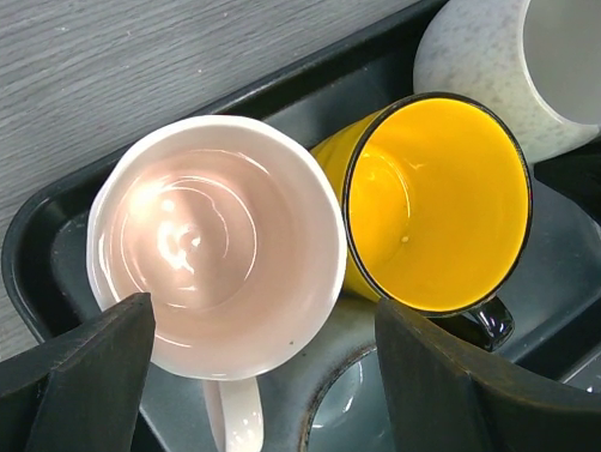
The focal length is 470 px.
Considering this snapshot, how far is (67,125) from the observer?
216 mm

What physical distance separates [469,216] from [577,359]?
0.492 feet

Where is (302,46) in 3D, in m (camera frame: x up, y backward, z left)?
(0.097, -0.258, -0.001)

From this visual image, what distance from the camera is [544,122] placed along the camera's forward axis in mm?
212

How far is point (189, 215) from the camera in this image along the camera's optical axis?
20.4 cm

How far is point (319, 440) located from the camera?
24.0cm

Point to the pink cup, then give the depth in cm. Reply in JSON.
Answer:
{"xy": [216, 242], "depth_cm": 20.8}

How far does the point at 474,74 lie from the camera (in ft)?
0.758

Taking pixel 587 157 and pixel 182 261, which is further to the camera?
pixel 587 157

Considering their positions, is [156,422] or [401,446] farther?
[156,422]

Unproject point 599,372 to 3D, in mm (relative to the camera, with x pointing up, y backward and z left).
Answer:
(-103, -337, -210)

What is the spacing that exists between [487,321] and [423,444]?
12.0 centimetres

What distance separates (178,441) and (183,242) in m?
0.108

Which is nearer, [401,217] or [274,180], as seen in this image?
[274,180]

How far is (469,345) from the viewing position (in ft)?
0.331

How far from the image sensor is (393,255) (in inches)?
10.50

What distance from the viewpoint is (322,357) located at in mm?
176

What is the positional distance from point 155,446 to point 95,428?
0.148m
